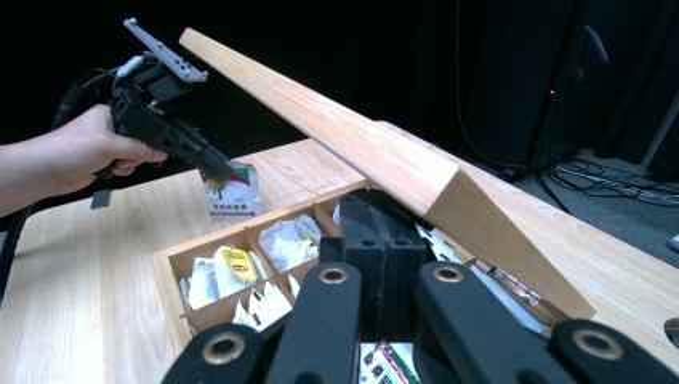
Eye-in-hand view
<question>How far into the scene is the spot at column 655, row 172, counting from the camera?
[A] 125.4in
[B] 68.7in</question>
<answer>B</answer>
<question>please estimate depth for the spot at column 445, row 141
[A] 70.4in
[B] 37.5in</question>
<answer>A</answer>
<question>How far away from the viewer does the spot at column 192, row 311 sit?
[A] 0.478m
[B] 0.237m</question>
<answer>B</answer>
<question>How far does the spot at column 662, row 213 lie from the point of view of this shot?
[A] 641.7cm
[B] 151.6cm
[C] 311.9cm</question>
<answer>B</answer>
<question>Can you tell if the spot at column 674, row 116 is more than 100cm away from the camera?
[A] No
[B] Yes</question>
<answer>B</answer>
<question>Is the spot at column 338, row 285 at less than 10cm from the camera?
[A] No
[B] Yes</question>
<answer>B</answer>
